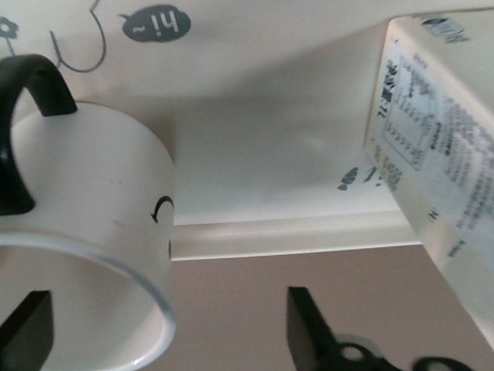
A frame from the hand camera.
**Question:** Across and up/down, how far is the white smiley cup at column 92, row 244 from where the TCP is pointing?
A) 0.02 metres to the left, then 0.03 metres up B) 0.02 metres to the left, then 0.03 metres down C) 0.02 metres to the right, then 0.03 metres up D) 0.02 metres to the right, then 0.03 metres down
**Answer:** A

**Question:** How far away from the viewer does the white smiley cup at column 92, row 244 sit?
A) 0.13 metres B) 0.27 metres C) 0.06 metres D) 0.03 metres
**Answer:** A

